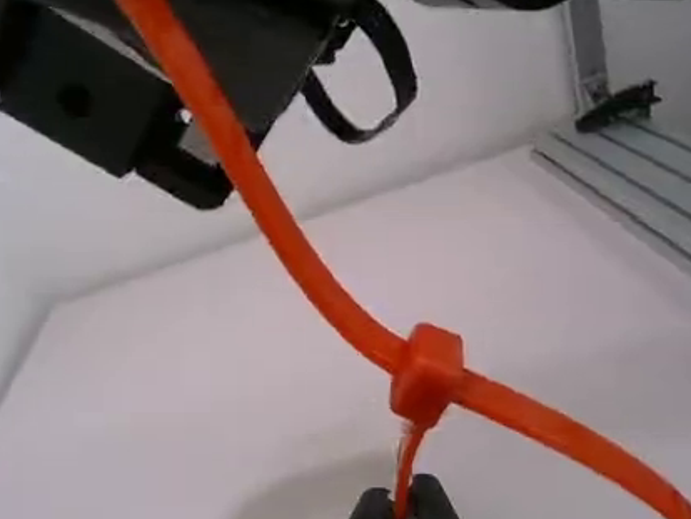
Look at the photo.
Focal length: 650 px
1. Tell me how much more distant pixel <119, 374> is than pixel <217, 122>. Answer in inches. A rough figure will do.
24 in
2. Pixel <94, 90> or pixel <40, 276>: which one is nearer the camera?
pixel <94, 90>
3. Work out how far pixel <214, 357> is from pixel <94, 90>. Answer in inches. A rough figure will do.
21 in
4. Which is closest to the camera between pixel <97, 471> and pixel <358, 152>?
pixel <97, 471>
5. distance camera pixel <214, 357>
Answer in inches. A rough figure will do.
26 in
